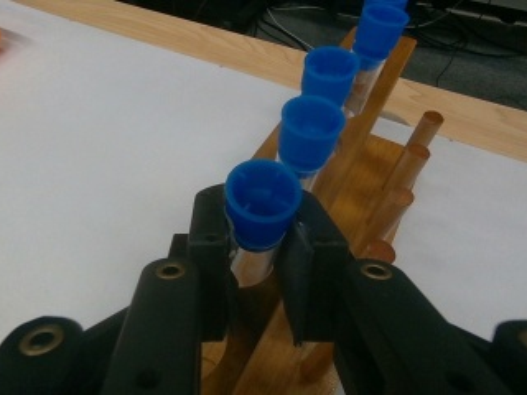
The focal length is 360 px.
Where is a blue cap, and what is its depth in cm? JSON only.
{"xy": [262, 185], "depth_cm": 7.4}
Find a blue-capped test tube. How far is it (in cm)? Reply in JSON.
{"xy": [313, 120], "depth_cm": 8.0}
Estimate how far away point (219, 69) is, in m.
0.330
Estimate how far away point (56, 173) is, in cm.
25.3
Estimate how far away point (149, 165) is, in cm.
25.7
